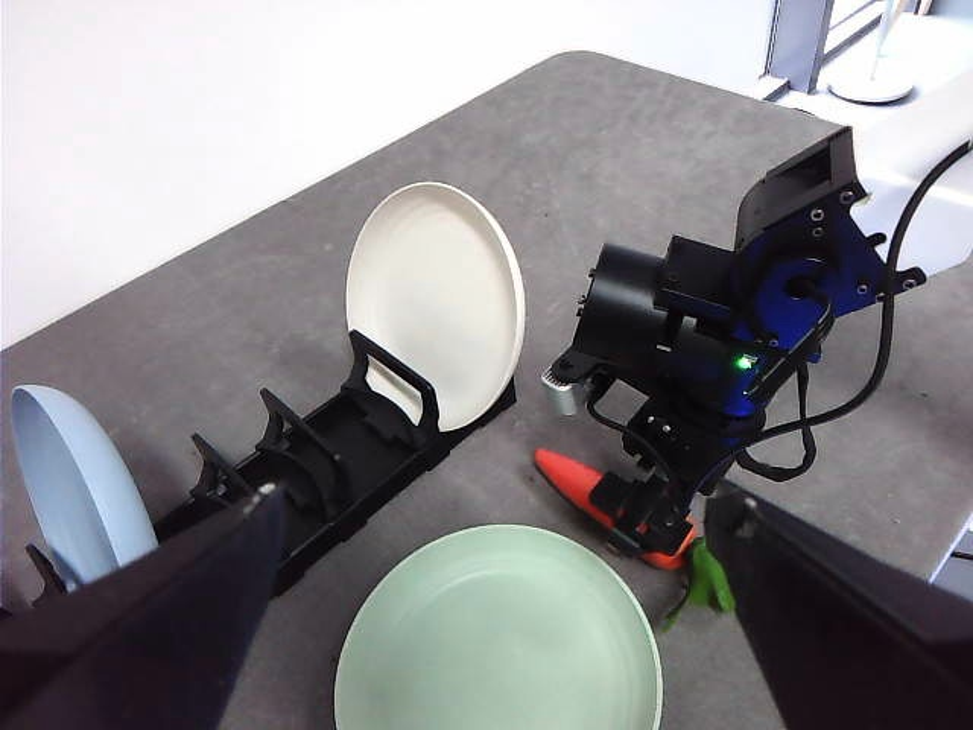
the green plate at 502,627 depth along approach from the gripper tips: 25.7 centimetres.
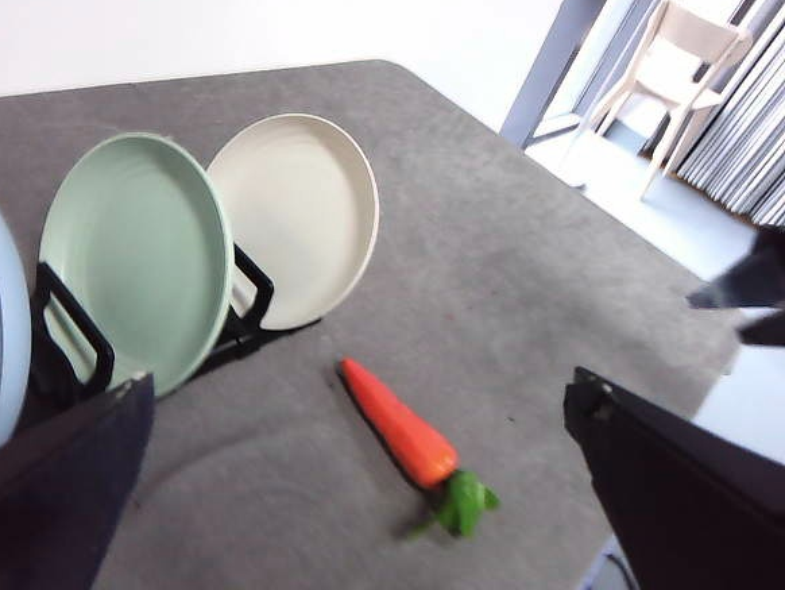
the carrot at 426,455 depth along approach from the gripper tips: 28.2 centimetres.
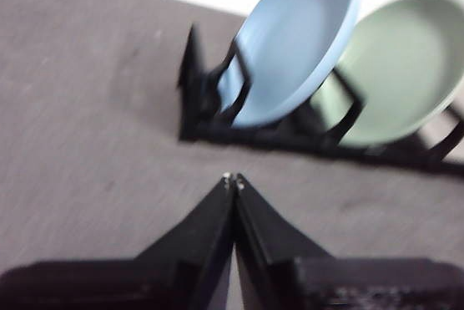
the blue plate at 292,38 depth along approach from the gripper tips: 31.5 centimetres.
